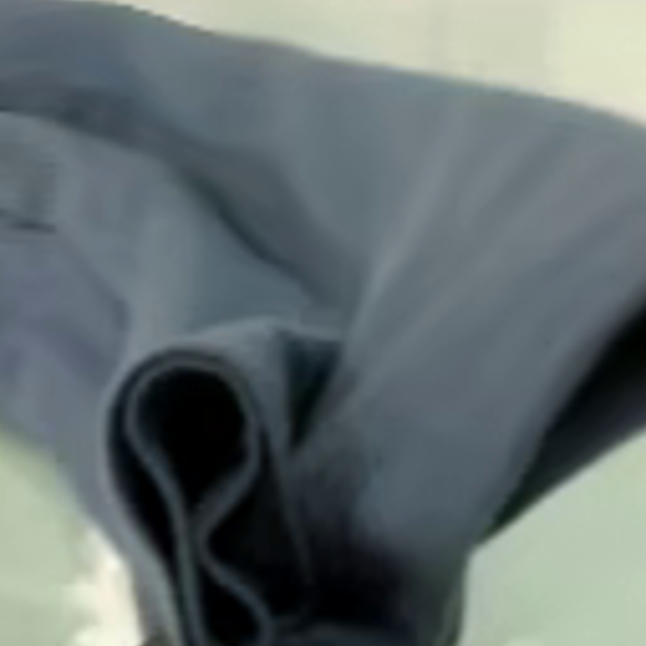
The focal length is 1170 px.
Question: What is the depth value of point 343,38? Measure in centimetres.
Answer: Maybe 38.7 centimetres.

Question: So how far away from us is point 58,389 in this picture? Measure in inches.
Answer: Close to 17.5 inches.

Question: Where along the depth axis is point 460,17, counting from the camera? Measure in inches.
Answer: 14.5 inches.

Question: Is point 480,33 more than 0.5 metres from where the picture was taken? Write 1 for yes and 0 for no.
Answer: 0

